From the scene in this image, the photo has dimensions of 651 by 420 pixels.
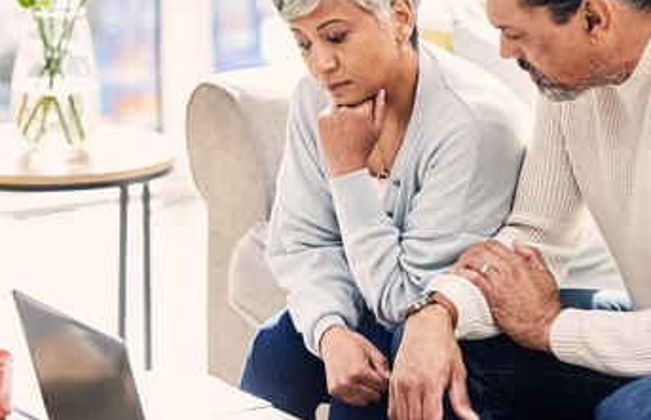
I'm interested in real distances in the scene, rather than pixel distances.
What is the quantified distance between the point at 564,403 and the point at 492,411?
0.09 meters

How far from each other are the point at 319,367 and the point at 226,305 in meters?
0.63

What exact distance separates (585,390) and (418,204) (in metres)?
0.34

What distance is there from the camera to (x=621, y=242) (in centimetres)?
228

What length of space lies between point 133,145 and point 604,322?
50.6 inches

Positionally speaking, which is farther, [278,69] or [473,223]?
[278,69]

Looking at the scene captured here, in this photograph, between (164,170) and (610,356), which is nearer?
(610,356)

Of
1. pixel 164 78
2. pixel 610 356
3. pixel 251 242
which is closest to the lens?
pixel 610 356

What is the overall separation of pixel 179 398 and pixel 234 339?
2.85 feet

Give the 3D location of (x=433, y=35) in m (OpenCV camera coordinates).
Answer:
(0.18, -0.30, 3.17)

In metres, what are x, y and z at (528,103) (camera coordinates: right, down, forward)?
(0.32, -0.17, 2.95)

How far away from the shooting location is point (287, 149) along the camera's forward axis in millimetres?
2561

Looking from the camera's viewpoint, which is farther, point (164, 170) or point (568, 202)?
point (164, 170)

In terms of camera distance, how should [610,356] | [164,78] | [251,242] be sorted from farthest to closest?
[164,78] → [251,242] → [610,356]

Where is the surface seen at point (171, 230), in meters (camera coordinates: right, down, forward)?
(-0.39, 0.05, 4.74)

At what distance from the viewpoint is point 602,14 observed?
2.16 meters

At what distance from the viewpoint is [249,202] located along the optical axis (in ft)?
9.75

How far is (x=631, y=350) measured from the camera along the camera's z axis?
7.10 feet

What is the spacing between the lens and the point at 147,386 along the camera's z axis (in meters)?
2.26

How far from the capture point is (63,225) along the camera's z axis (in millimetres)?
4799

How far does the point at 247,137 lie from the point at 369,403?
726 mm

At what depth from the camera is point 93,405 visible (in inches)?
77.8

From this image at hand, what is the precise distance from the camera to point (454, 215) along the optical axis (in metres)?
2.41
